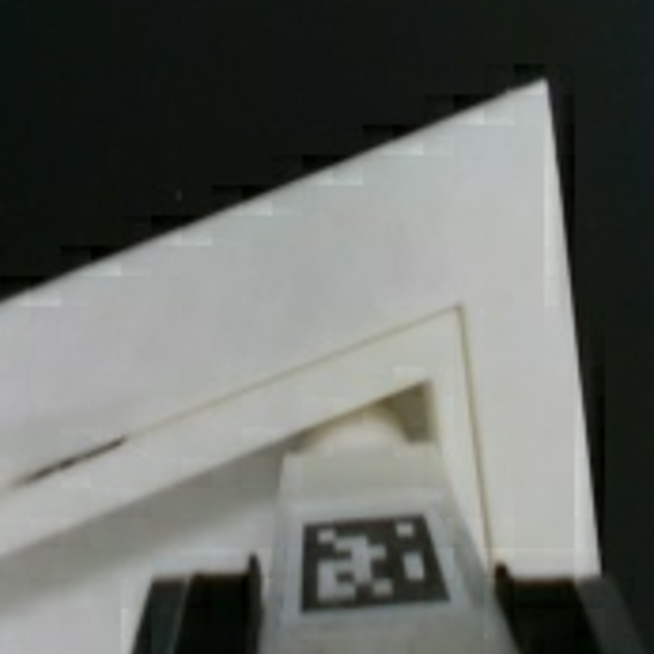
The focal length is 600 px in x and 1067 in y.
[request] Tell me how far it is between the spot at [572, 561] and the panel at pixel [251, 338]. Give it in inches. Round it.
[reply] It comes to 3 in.
[request] camera to the panel at pixel [251, 338] distance pls
Give it in inches. Round it.
[reply] Somewhere near 5 in.
[request] Please compute the straight-line distance between the spot at [644, 39] and the spot at [387, 323]. Give it in inches. Round it.
[reply] Best guess: 3 in.
[request] Give the depth of the spot at [568, 224] relative to the camera. Give it in inches. Round it.
[reply] 6 in, roughly.
[request] Which one is more in the foreground, the spot at [644, 39] or the spot at [516, 285]?
[reply] The spot at [516, 285] is the nearer one.
